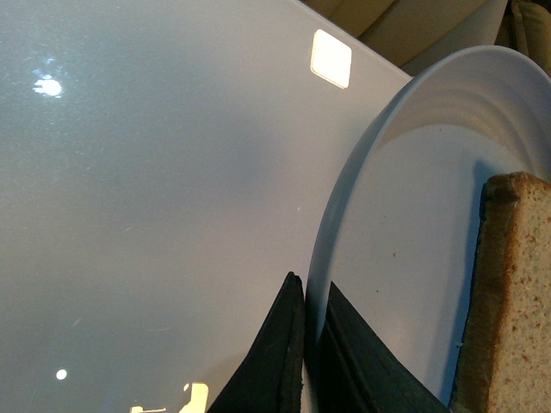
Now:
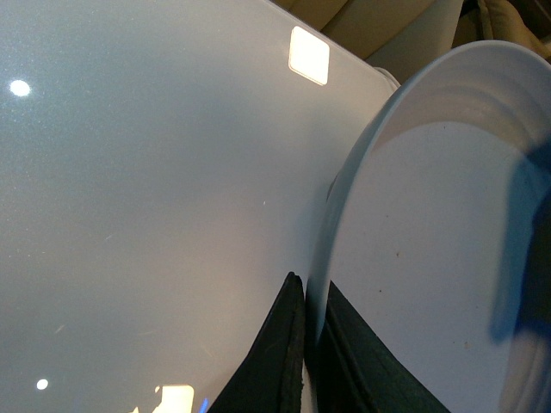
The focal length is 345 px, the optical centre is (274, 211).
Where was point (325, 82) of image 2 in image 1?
[346, 85]
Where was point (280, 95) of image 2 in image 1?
[303, 97]
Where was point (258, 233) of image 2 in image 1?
[280, 234]
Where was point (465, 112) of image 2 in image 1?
moved
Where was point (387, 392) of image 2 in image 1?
on the gripper
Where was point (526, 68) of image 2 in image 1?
moved
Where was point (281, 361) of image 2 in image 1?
on the gripper
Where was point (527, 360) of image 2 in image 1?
out of view
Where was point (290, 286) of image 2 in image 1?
on the gripper
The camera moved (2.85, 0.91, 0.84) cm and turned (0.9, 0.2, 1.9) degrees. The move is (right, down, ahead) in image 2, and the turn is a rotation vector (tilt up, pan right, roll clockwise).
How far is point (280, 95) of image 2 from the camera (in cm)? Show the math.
Same point in image 1: (303, 97)
Lens distortion: small
Without the rotation = (303, 97) rotated by (-0.9, -0.2, -1.9) degrees = (298, 102)
Disparity in x = 298 - 280 = 18 px
Pixels from centre = 298 - 274 = 24 px
Depth = (focal length · move right - pixels from centre · move ahead) / disparity = (345 · 2.85 - 24 · 0.84) / 18 = (983.25 - 20.16) / 18 = 963.09 / 18 = 53.5 cm
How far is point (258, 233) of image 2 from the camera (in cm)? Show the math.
Same point in image 1: (280, 234)
Lens distortion: small
Without the rotation = (280, 234) rotated by (-0.9, -0.2, -1.9) degrees = (280, 239)
Disparity in x = 280 - 258 = 22 px
Pixels from centre = 280 - 274 = 6 px
Depth = (focal length · move right - pixels from centre · move ahead) / disparity = (345 · 2.85 - 6 · 0.84) / 22 = (983.25 - 5.04) / 22 = 978.21 / 22 = 44.5 cm
